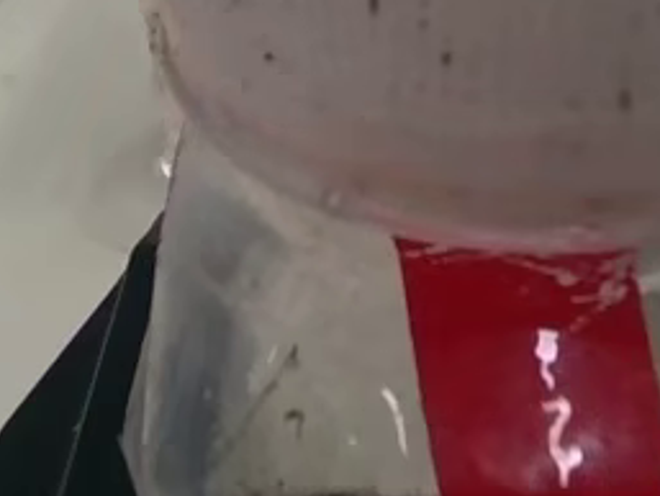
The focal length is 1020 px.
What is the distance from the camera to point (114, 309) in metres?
0.07

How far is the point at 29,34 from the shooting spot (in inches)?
16.10

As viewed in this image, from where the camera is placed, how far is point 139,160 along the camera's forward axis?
0.34m

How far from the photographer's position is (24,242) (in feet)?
1.03

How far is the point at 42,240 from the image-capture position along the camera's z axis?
31.3 centimetres
